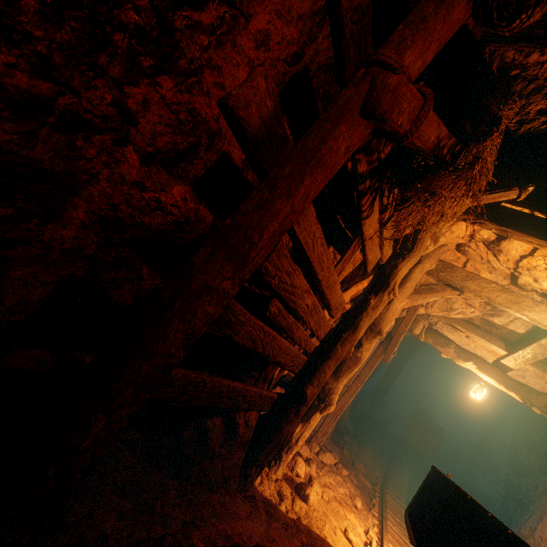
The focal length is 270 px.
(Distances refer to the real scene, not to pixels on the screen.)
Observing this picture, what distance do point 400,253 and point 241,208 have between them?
293cm

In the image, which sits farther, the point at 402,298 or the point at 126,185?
the point at 402,298

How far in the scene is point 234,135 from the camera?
118 centimetres

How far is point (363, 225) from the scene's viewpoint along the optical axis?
255 centimetres

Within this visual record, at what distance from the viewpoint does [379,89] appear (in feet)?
4.16

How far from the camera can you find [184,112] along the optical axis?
1.34m

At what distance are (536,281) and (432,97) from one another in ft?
13.5

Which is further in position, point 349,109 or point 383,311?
point 383,311

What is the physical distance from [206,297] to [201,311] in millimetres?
73

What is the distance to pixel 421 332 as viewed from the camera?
260 inches

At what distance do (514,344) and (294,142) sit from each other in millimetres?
6579

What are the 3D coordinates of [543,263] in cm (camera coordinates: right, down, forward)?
(346, -13, 351)

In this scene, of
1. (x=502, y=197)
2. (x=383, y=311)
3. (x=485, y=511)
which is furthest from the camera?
(x=383, y=311)

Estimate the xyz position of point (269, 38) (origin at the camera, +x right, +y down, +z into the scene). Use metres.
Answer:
(-0.02, -1.28, 1.49)

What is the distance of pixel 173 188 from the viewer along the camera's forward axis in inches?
57.3

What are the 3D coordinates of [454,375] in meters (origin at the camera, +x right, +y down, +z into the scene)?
(9.82, 5.55, 14.85)

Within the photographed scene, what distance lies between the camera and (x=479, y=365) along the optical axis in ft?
19.6

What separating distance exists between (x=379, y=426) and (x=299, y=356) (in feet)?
33.6

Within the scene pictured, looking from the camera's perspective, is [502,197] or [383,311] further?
[383,311]

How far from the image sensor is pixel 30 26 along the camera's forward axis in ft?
2.92

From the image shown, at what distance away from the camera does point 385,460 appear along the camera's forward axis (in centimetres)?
934

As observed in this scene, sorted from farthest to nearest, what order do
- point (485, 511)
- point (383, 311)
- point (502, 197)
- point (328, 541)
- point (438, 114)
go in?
point (383, 311) → point (328, 541) → point (502, 197) → point (485, 511) → point (438, 114)

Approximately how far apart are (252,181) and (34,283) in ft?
4.21
